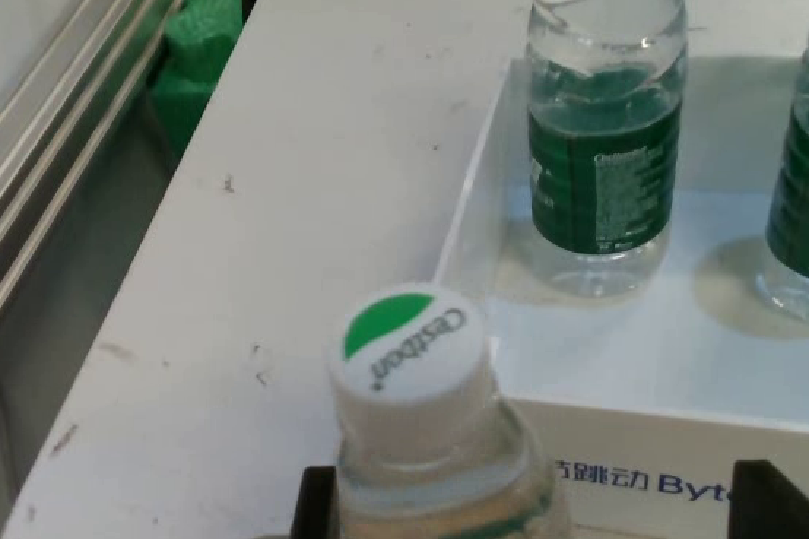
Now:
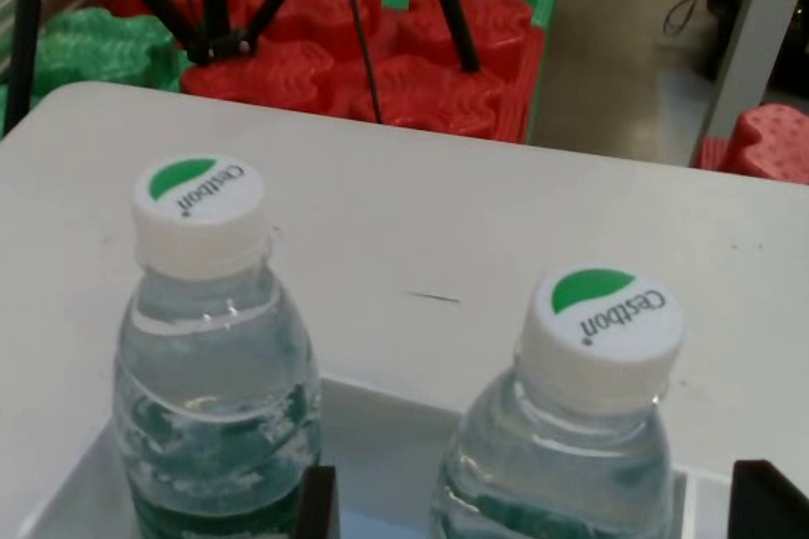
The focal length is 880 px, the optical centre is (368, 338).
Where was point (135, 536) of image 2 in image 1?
[499, 233]
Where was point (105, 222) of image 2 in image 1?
[370, 37]
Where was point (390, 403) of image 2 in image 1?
[709, 66]
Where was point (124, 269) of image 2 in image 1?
[401, 67]
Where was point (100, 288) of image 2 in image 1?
[388, 85]
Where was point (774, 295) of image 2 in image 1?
out of view
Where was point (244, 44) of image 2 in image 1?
out of view
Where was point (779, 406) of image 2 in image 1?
out of view
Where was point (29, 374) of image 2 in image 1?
[360, 154]
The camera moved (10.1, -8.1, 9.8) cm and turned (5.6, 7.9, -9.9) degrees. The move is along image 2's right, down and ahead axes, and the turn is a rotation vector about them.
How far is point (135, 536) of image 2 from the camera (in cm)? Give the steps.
Same point in image 1: (499, 233)
Lens distortion: small
Corrected for the turn = (499, 233) rotated by (-5.6, -7.9, 9.9) degrees = (385, 333)
Disparity in x = 385 - 135 = 250 px
Pixels from centre = 385 - 368 = 17 px
Depth = (focal length · move right - pixels from centre · move ahead) / disparity = (880 · 10.1 - 17 · 9.8) / 250 = (8888 - 166.6) / 250 = 8721.4 / 250 = 34.9 cm
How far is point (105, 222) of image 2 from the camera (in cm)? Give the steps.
Same point in image 1: (370, 37)
Lens distortion: small
Corrected for the turn = (370, 37) rotated by (-5.6, -7.9, 9.9) degrees = (294, 123)
Disparity in x = 294 - 105 = 189 px
Pixels from centre = 294 - 368 = -74 px
Depth = (focal length · move right - pixels from centre · move ahead) / disparity = (880 · 10.1 - (-74) · 9.8) / 189 = (8888 - (-725.2)) / 189 = 9613.2 / 189 = 50.9 cm
